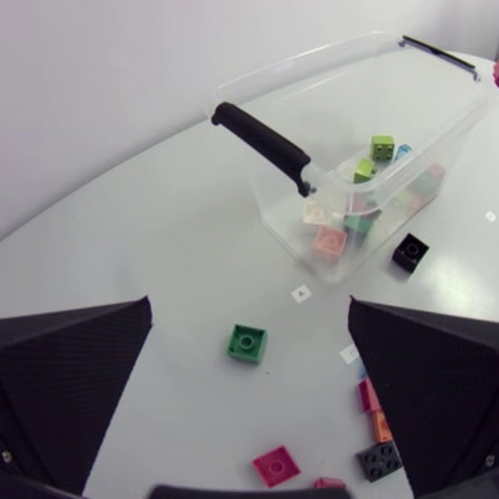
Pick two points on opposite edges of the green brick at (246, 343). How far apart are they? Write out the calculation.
Physical size ≈ 3.5 cm
Edges: (229, 339), (264, 348)
Size in pixels = sqrt((264 - 229)^2 + (348 - 339)^2) = 36 px
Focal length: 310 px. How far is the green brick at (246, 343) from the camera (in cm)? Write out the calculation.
Depth = focal length * physical size / size in pixels = 310 * 3.5 / 36 = 30.1 cm
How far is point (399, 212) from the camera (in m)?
0.296
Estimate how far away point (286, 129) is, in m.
0.339
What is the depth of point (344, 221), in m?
0.228
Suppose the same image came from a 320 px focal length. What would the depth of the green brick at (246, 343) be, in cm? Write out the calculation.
Depth = focal length * physical size / size in pixels = 320 * 3.5 / 36 = 31.1 cm
